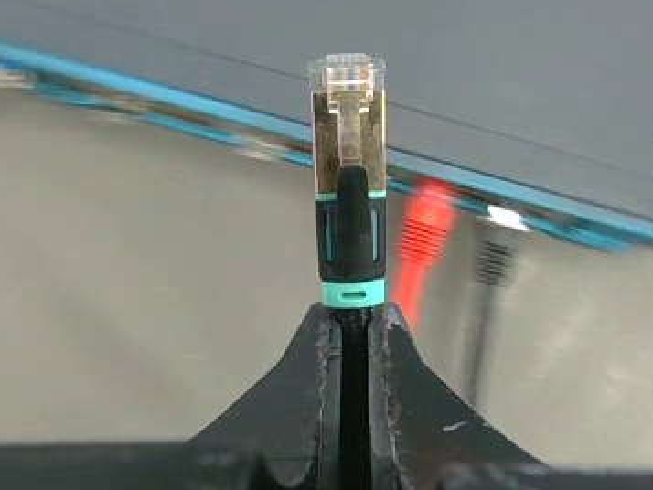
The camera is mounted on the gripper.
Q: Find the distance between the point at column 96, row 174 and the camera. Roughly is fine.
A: Approximately 28 cm
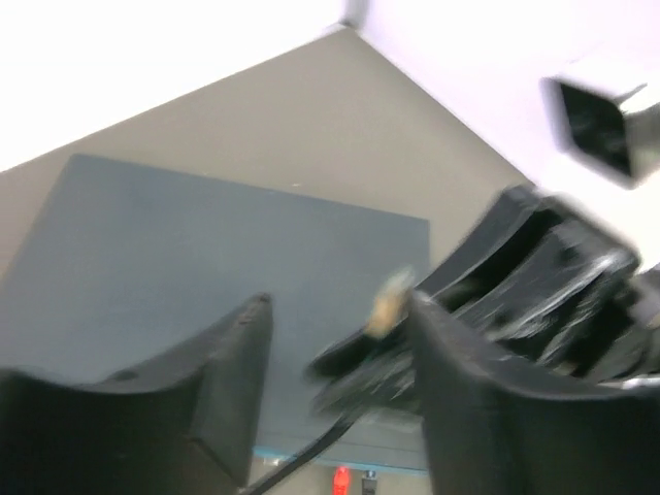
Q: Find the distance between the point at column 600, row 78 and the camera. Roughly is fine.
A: Approximately 14 cm
